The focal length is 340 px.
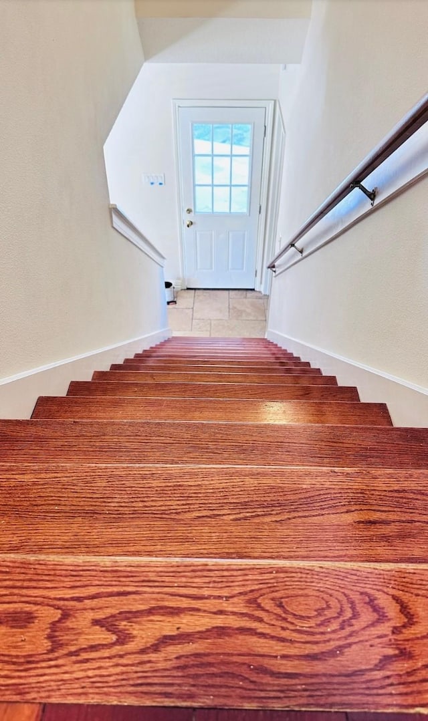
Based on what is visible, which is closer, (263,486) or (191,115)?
(263,486)

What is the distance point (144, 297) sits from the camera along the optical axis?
284 centimetres

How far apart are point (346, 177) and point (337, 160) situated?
420mm

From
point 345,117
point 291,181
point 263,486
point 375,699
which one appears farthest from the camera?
point 291,181

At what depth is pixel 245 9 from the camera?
7.72 feet

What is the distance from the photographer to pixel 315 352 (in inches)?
81.0

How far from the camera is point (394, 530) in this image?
2.03ft

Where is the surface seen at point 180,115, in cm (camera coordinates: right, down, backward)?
(-39, -287, -401)

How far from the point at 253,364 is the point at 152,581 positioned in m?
1.66

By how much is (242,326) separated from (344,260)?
2784mm

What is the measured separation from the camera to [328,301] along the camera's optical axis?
6.08 ft

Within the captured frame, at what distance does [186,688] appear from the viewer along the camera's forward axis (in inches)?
15.7

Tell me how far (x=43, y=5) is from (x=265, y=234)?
147 inches

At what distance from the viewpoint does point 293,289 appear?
2.77 meters

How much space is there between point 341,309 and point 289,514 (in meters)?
1.24

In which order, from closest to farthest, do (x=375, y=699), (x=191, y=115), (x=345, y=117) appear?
1. (x=375, y=699)
2. (x=345, y=117)
3. (x=191, y=115)

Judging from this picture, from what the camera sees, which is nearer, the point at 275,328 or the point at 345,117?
the point at 345,117

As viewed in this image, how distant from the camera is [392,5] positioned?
1225 mm

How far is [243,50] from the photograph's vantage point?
262 centimetres

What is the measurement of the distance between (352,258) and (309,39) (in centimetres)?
200

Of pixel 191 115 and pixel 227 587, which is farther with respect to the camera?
pixel 191 115

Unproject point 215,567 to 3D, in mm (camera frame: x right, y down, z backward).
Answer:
(1, 306, -506)

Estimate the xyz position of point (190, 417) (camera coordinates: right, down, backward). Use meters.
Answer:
(-0.08, 0.19, -1.15)
